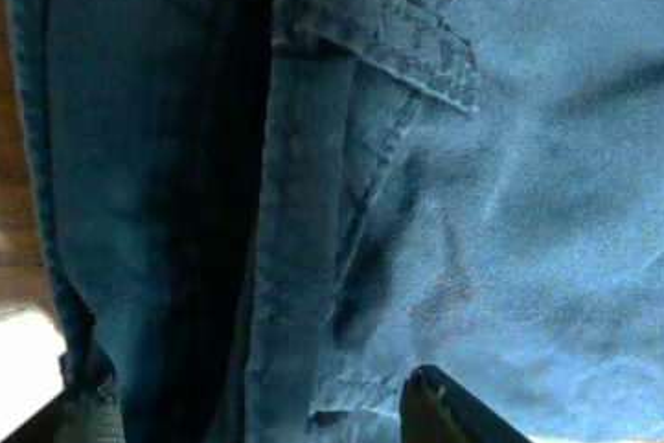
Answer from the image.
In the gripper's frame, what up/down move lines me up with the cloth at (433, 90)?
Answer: up by 3.6 cm
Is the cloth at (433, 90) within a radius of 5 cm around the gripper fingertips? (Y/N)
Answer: N
